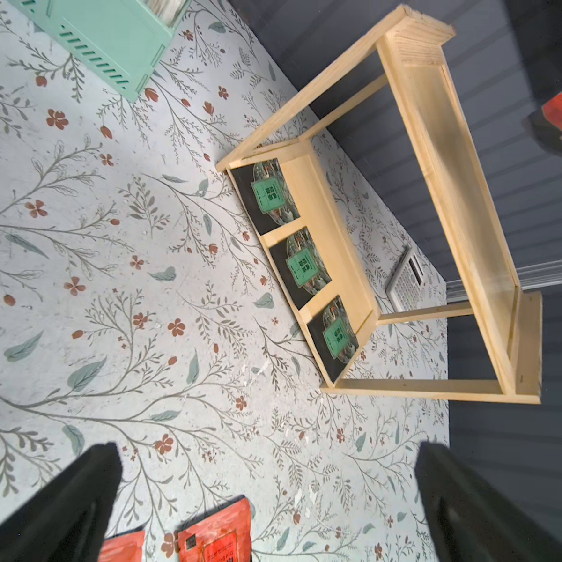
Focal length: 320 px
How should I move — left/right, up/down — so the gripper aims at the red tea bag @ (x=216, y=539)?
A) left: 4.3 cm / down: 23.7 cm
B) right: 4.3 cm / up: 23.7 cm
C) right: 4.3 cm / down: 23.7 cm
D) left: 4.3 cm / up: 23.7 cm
A
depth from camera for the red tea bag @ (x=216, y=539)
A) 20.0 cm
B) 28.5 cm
B
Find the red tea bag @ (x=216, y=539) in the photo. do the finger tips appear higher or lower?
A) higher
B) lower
A
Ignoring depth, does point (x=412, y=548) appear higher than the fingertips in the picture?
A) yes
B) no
B
